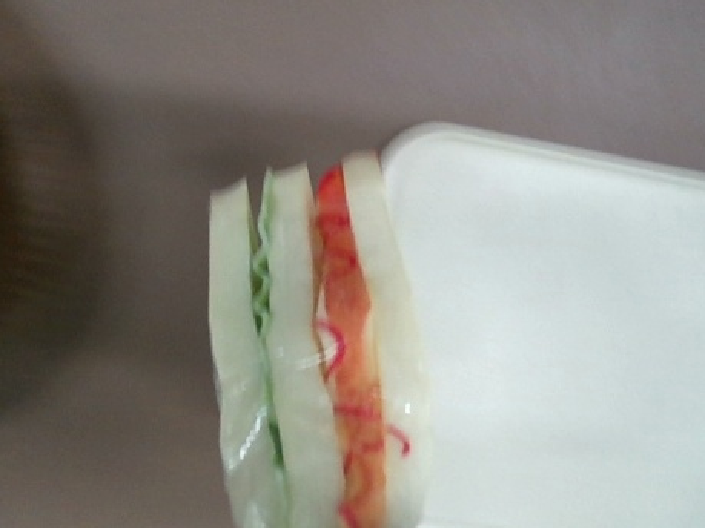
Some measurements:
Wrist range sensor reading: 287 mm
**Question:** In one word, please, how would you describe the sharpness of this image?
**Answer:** Blurry

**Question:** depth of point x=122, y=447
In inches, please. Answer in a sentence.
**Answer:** It's roughly 14.8 inches from the lens.

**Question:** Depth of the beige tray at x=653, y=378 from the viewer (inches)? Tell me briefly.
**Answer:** About 13.2 inches.

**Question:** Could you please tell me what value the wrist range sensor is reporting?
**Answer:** 287 mm

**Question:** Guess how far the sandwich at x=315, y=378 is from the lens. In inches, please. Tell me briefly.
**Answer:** Estimated at 4.7 inches.

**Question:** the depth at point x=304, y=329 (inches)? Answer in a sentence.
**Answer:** The camera is 4.9 inches from point x=304, y=329.

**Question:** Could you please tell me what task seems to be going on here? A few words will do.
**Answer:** Possibly picking or placing food

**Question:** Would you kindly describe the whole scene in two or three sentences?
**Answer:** A layered sandwich in shiny clear wrapping stands at the bottom of the view, with pale bread, a wavy green layer and a red-orange filling. To its right is a plain white tray-like surface with a rounded corner. The background is a plain greyish-brown surface, with a dark blurry shape at the left edge.

